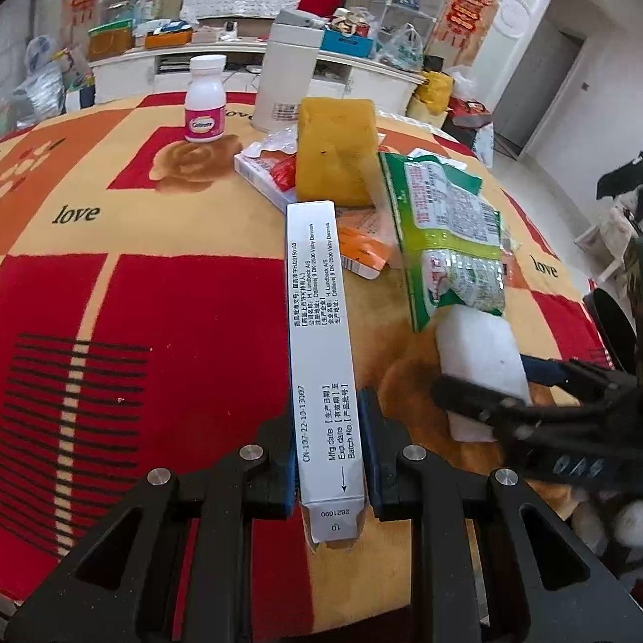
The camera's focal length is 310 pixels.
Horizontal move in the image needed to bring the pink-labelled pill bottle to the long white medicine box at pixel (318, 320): right.
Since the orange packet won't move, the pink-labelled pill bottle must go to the right in the image to meet it.
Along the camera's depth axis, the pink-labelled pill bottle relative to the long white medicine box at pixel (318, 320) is farther.
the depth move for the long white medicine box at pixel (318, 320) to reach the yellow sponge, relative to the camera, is farther
